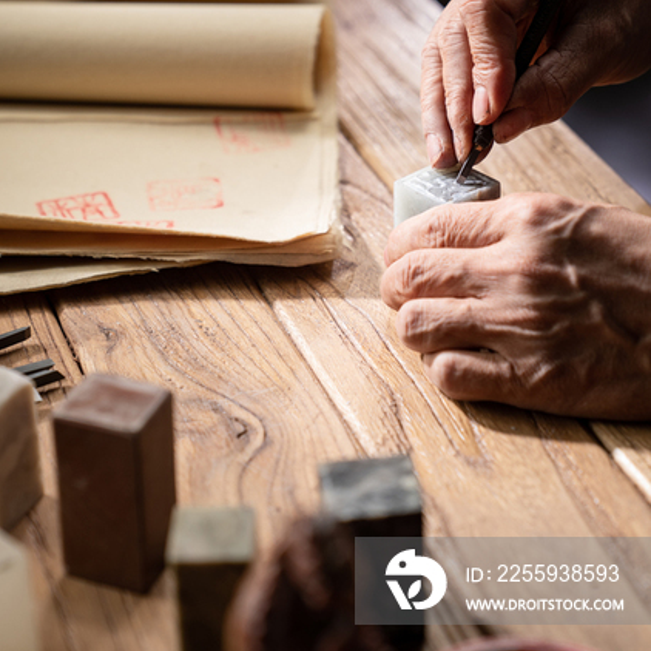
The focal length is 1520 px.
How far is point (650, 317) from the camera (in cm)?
55.3
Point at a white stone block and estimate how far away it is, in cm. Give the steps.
Position in the image: (438, 190)
Edge pixels: (394, 198), (499, 182)
Size in pixels = √((499 - 394)² + (198 - 182)²) = 106 px
Physical size ≈ 4.3 cm
Depth = focal length · physical size / size in pixels = 1520 · 4.3 / 106 = 61.7 cm
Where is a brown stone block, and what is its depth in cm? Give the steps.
Position in the image: (114, 480)
Edge pixels: (114, 377), (116, 585)
Size in pixels = √((116 - 114)² + (585 - 377)²) = 208 px
Physical size ≈ 6.5 cm
Depth = focal length · physical size / size in pixels = 1520 · 6.5 / 208 = 47.5 cm
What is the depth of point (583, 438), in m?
0.546
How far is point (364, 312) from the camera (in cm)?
61.1
